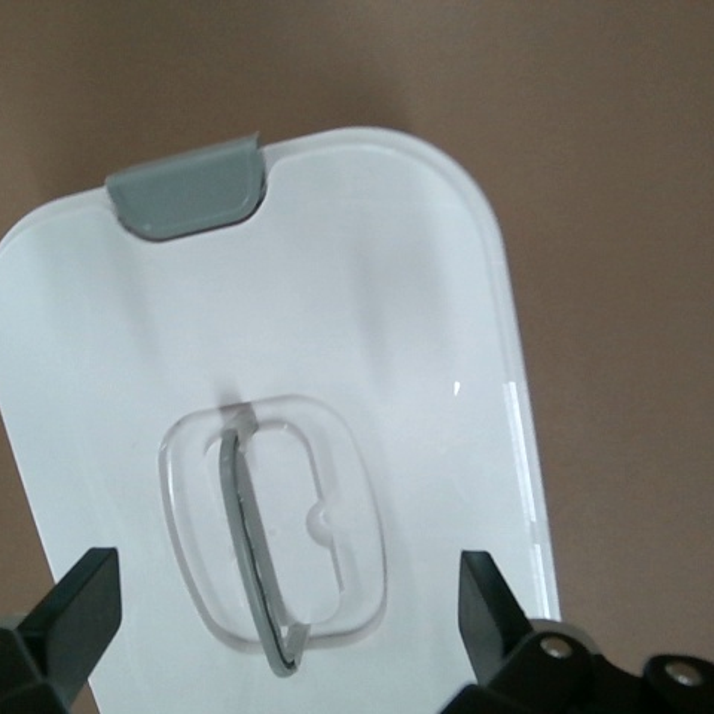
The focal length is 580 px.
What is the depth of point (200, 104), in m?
0.372
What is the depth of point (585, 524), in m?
0.395
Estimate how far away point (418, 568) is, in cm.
25.5
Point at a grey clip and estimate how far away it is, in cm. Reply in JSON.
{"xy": [204, 189], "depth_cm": 22.3}
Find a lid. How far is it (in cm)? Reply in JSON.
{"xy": [272, 405], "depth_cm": 24.8}
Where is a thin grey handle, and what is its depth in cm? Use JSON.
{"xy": [283, 647], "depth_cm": 26.4}
